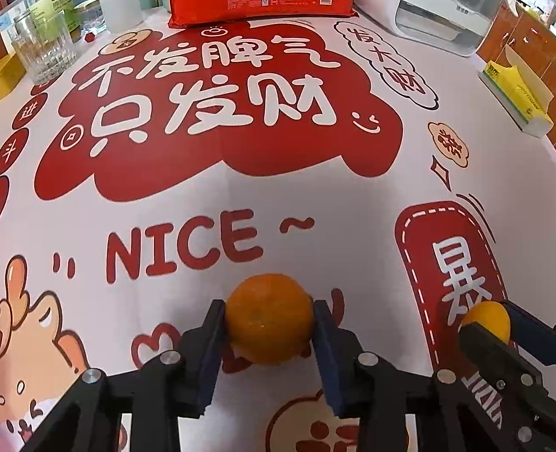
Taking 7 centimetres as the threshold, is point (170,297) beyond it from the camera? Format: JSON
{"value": true}

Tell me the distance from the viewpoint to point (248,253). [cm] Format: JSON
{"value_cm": 14.4}

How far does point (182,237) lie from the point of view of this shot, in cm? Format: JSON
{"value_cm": 14.4}

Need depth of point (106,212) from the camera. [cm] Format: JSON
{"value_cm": 14.5}

